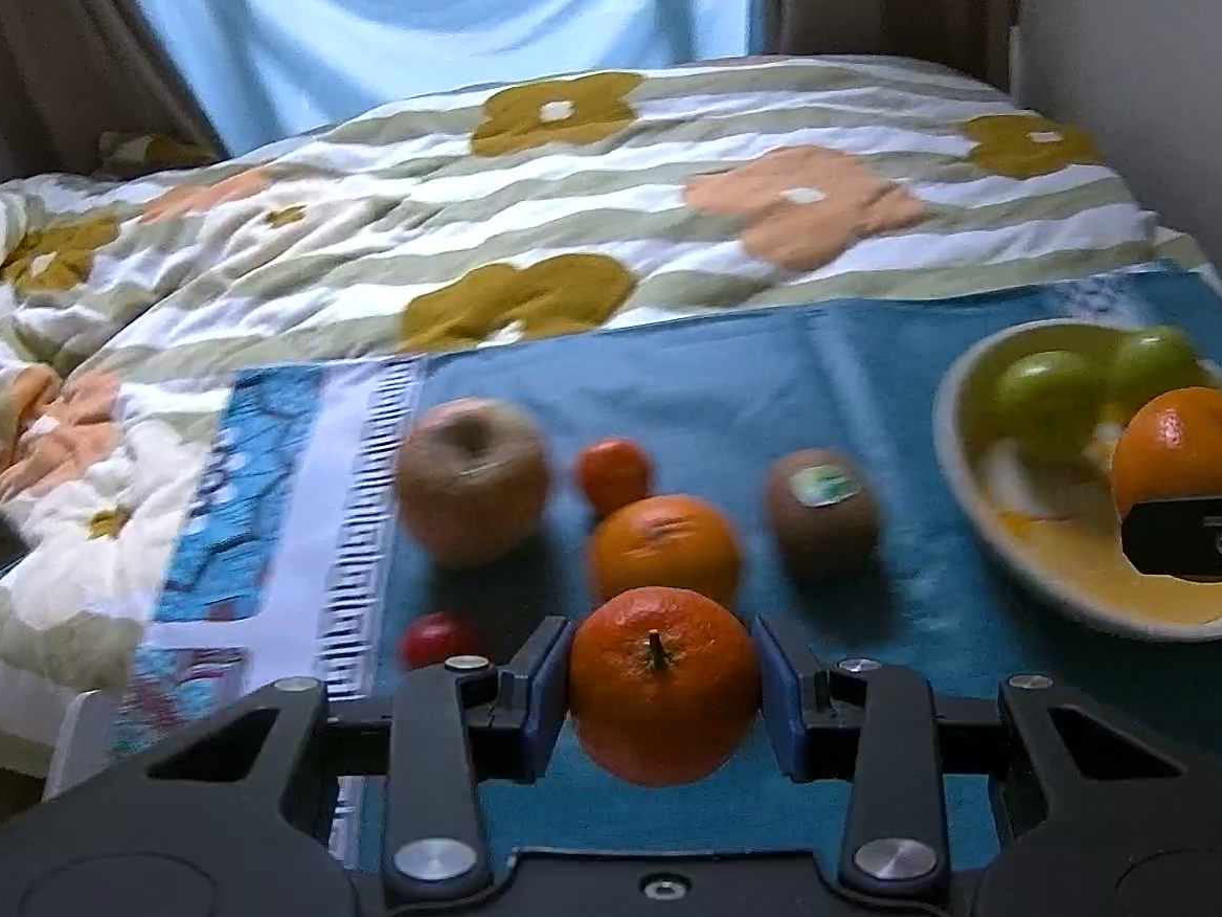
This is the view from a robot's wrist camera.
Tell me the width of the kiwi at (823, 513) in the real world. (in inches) 1.8 inches
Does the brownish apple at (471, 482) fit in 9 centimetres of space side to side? yes
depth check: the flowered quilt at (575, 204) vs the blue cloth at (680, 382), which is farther the flowered quilt
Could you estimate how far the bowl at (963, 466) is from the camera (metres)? 0.320 metres
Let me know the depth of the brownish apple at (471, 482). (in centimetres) 30.2 centimetres
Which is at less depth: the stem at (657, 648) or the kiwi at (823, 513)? the stem
